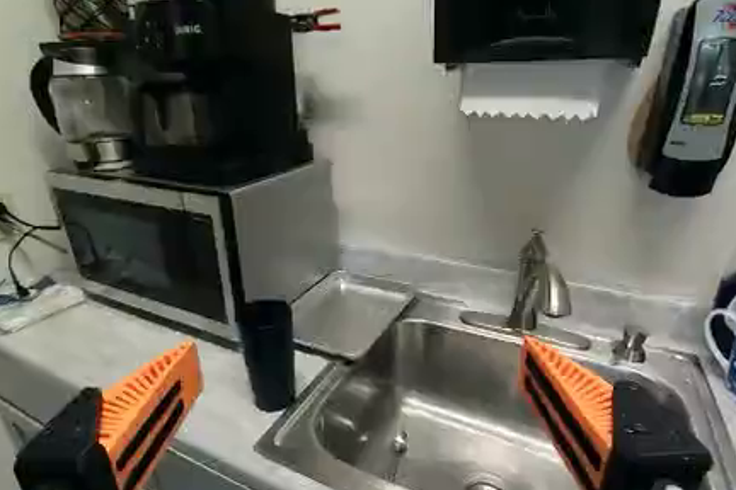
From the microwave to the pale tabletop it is 19.3 centimetres.
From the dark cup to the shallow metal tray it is 29.8 centimetres.
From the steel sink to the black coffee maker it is 80.0 centimetres.
